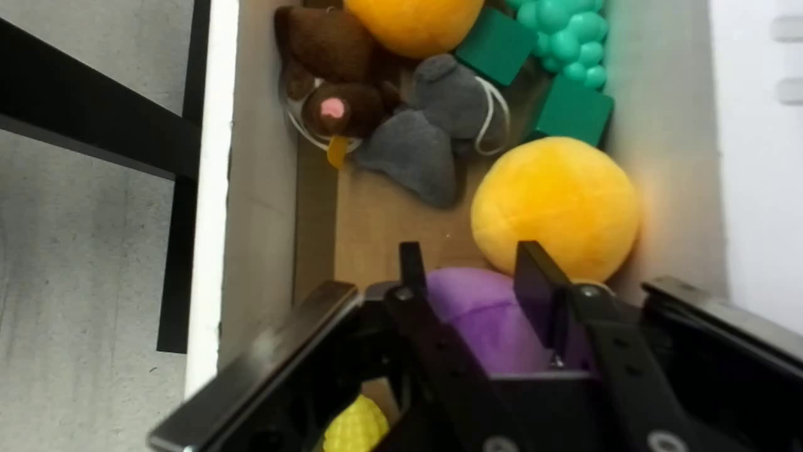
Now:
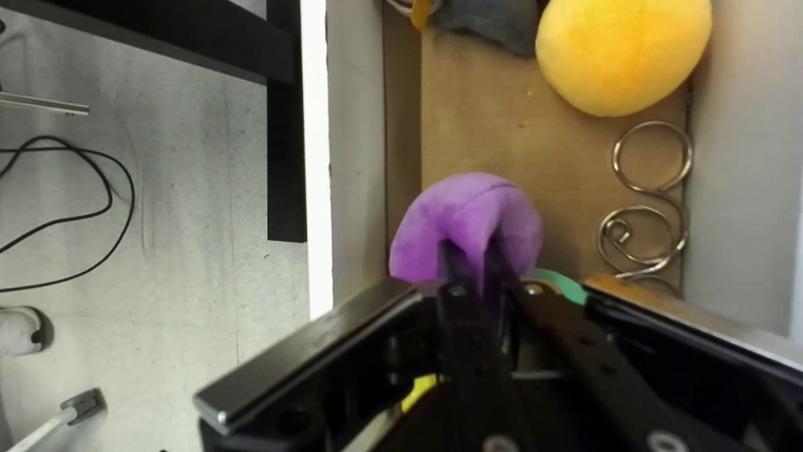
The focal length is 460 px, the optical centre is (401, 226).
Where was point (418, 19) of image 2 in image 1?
[335, 157]
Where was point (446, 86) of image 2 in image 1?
[362, 222]
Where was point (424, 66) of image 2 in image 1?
[340, 200]
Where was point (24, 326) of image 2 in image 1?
out of view
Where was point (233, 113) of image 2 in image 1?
[133, 206]
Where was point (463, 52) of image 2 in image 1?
[381, 189]
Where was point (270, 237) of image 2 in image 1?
[159, 347]
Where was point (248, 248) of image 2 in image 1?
[131, 359]
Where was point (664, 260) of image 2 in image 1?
hidden
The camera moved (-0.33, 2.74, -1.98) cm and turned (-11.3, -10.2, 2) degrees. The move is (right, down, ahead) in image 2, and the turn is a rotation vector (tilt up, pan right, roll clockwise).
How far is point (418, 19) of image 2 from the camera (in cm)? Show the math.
Match in image 1: (335, 157)
Lens distortion: small
With the camera's turn undone = (335, 157) rotated by (11.3, 10.2, -2) degrees = (412, 62)
Disparity in y = 62 - 19 = 43 px
Pixels from centre = 62 - 226 = -164 px
Depth = (focal length · move down - pixels from centre · move ahead) / disparity = (460 · 2.74 - (-164) · (-1.98)) / 43 = (1260.4 - 324.72) / 43 = 935.68 / 43 = 21.8 cm
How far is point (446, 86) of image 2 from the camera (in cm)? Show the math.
Match in image 1: (362, 222)
Lens distortion: small
With the camera's turn undone = (362, 222) rotated by (11.3, 10.2, -2) degrees = (443, 130)
Disparity in y = 130 - 86 = 44 px
Pixels from centre = 130 - 226 = -96 px
Depth = (focal length · move down - pixels from centre · move ahead) / disparity = (460 · 2.74 - (-96) · (-1.98)) / 44 = (1260.4 - 190.08) / 44 = 1070.32 / 44 = 24.3 cm
